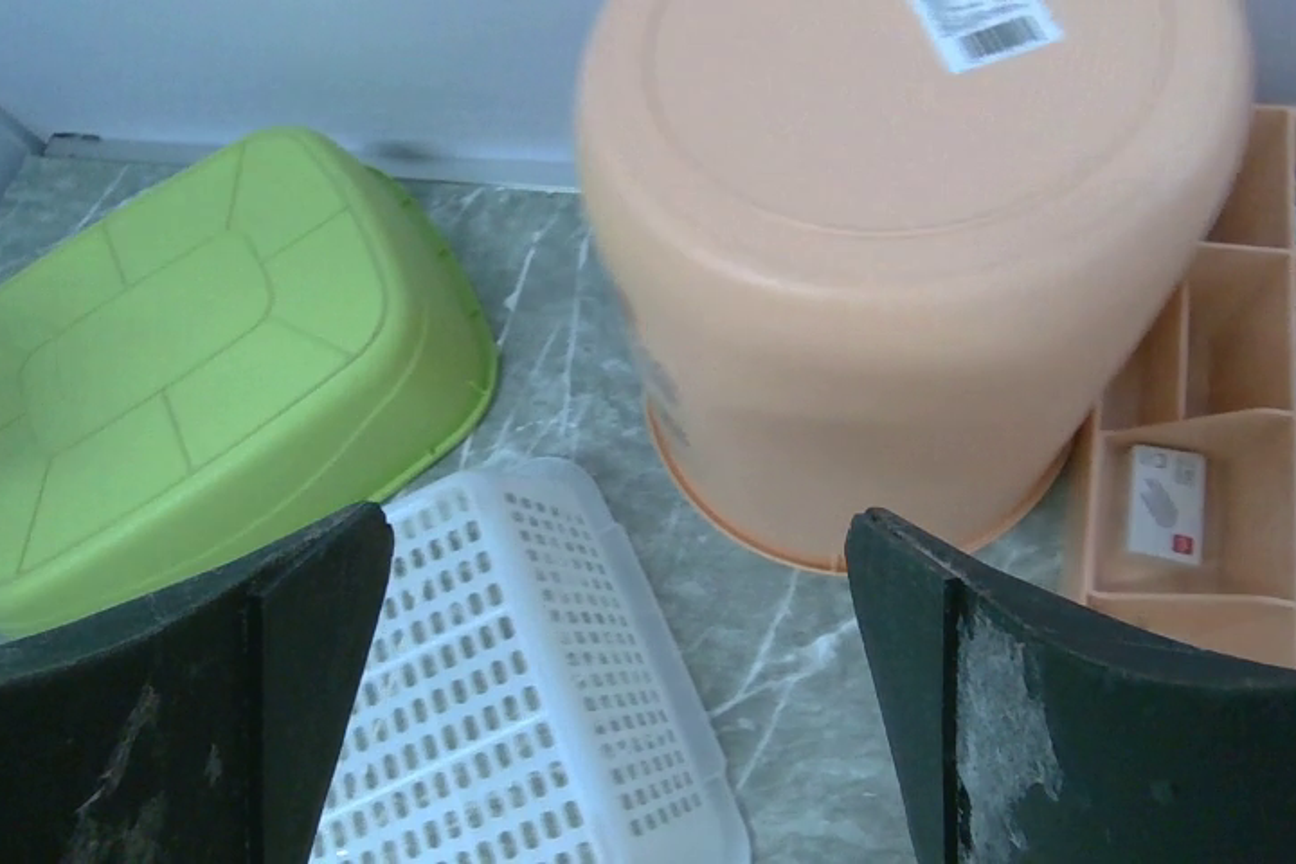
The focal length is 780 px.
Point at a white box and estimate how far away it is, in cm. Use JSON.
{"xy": [1163, 535], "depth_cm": 35.4}
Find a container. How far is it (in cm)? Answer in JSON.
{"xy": [904, 193], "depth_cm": 21.1}
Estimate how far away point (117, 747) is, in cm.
7.0
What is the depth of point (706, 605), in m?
0.42
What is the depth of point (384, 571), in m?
0.15
